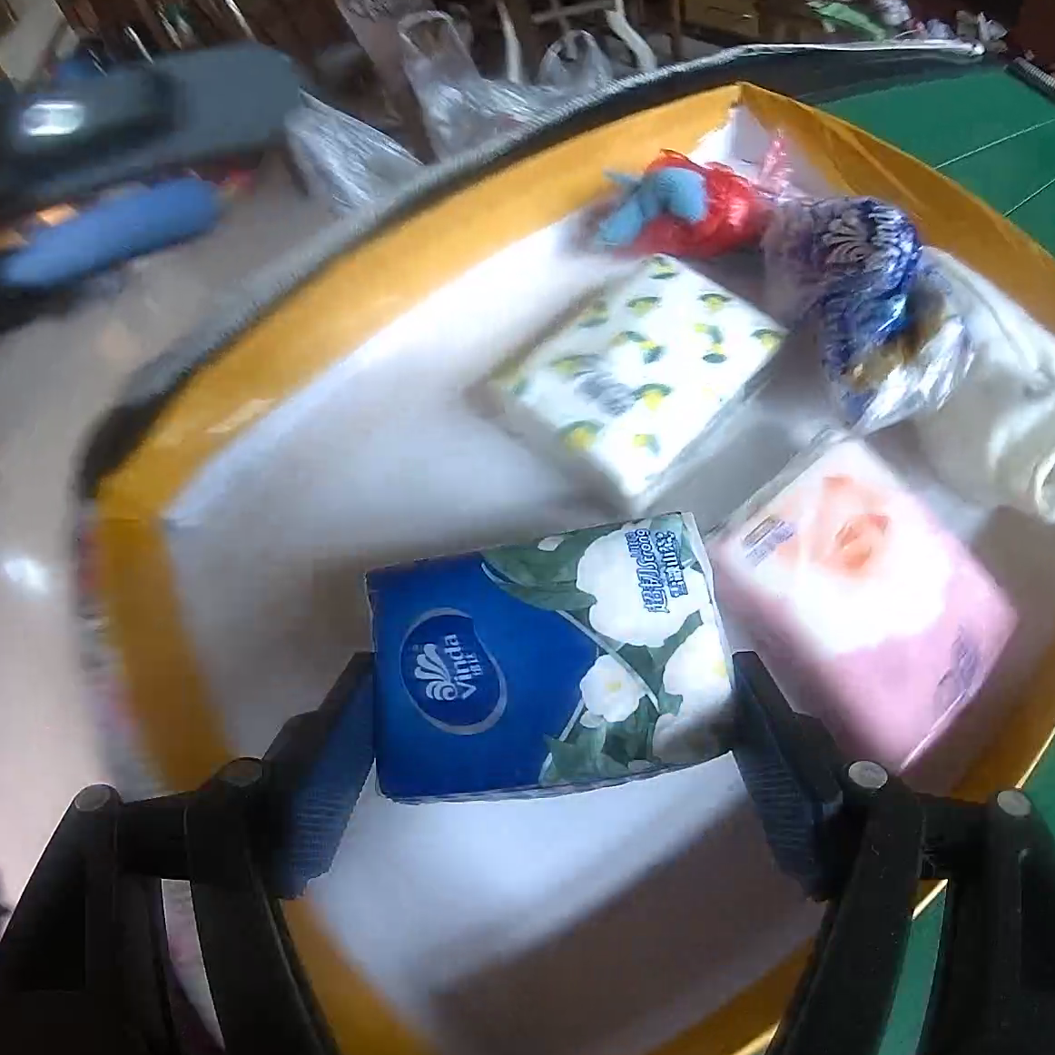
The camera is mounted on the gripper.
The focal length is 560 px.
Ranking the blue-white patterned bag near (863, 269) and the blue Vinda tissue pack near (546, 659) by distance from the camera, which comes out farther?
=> The blue-white patterned bag.
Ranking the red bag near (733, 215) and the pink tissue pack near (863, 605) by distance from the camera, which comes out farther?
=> The red bag.
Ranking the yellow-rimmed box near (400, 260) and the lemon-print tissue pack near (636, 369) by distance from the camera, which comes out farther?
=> The yellow-rimmed box.
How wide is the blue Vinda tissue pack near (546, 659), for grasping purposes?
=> 4.7 centimetres.
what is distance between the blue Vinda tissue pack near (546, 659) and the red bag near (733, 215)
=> 15.4 centimetres.
